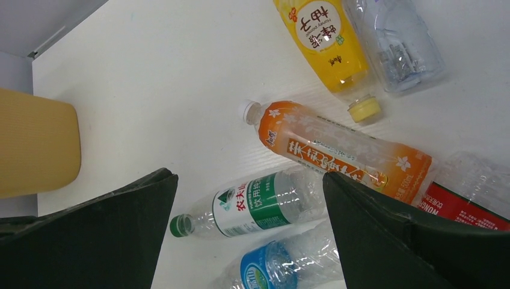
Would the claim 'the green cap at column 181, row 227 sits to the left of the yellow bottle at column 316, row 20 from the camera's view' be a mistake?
No.

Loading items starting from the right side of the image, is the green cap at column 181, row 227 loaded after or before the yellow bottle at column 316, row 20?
After.

